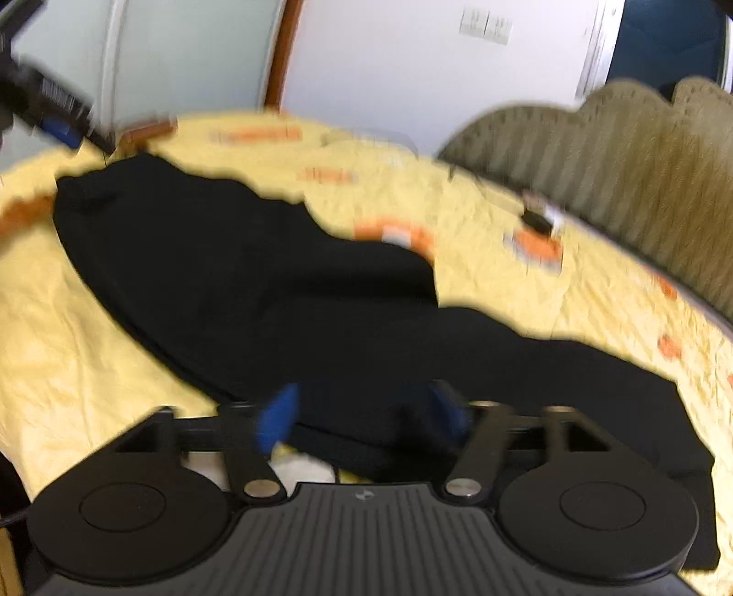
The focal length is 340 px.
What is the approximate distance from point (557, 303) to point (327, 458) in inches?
12.76

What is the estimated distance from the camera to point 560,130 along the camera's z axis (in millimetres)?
872

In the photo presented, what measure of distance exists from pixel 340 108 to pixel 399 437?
1367 mm

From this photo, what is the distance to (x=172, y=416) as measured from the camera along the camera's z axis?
0.266ft

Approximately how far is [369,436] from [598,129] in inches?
46.97

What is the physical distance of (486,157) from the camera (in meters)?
1.03

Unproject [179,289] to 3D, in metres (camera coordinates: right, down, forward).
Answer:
(-0.123, -0.014, 0.202)

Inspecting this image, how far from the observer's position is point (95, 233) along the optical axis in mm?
219

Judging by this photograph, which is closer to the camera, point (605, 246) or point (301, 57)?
point (605, 246)

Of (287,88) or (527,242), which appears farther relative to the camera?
(287,88)

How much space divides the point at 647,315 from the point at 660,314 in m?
0.07

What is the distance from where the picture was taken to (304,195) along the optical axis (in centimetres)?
42.0

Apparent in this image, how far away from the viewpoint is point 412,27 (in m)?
0.92

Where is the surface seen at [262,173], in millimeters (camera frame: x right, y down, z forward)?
(-151, -198, 453)

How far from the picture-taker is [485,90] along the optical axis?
0.95m

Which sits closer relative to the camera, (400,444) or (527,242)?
(400,444)

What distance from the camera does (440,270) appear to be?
1.115 feet
